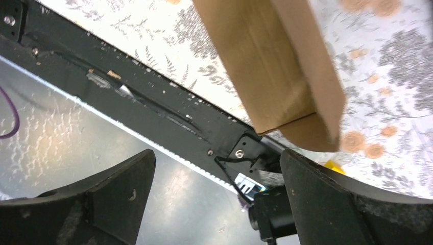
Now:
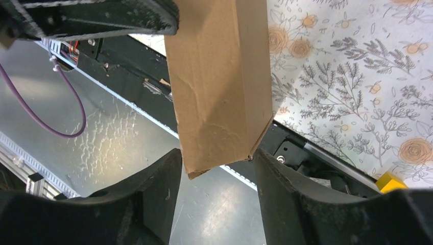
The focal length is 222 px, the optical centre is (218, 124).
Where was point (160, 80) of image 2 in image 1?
[108, 72]
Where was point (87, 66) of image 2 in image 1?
[7, 50]
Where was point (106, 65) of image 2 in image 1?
[35, 50]
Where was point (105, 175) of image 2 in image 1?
[47, 177]
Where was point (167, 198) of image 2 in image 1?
on the gripper
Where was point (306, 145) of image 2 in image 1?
[263, 139]
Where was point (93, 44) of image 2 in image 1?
[12, 23]
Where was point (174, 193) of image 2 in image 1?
on the gripper
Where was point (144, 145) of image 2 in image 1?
[94, 142]
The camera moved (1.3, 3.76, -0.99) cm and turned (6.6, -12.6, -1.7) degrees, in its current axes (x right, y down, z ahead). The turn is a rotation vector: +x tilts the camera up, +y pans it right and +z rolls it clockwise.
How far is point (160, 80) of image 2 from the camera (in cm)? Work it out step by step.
Same point in image 1: (108, 72)
Lens distortion: small
With the camera's turn undone = (108, 72) rotated by (-6.6, 12.6, 1.7) degrees = (166, 99)
Shift in y = 99 - 80 = 19 px
Pixels from centre = 99 - 124 = -25 px
Depth = (focal length * move down - pixels from centre * move ahead) / shift = (222 * 3.76 - (-25) * (-0.99)) / 19 = (834.72 - 24.75) / 19 = 809.97 / 19 = 42.6 cm
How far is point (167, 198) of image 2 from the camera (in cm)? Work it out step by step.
Same point in image 1: it moves with the camera, so can't triangulate
Depth by eye ~ 10.7 cm
